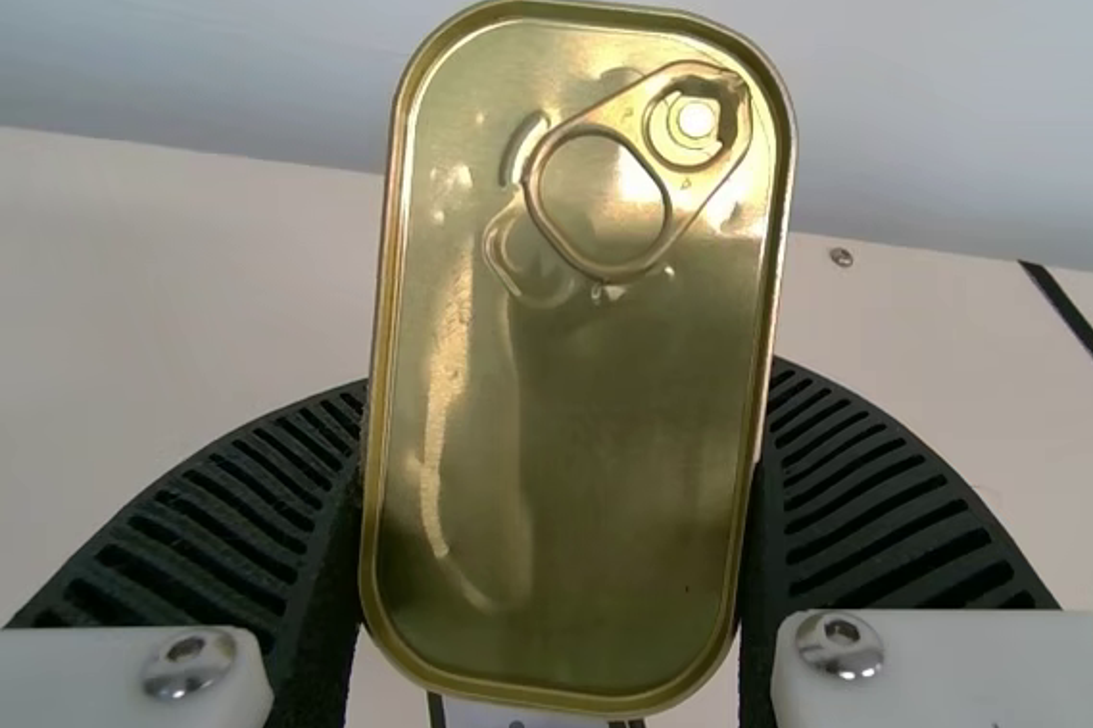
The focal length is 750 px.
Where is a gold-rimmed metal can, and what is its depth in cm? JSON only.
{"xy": [590, 158], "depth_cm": 9.4}
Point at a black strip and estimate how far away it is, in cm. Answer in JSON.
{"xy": [1044, 279], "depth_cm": 51.4}
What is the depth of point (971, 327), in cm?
43.6
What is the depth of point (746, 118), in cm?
9.4
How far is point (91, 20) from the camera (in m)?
0.299
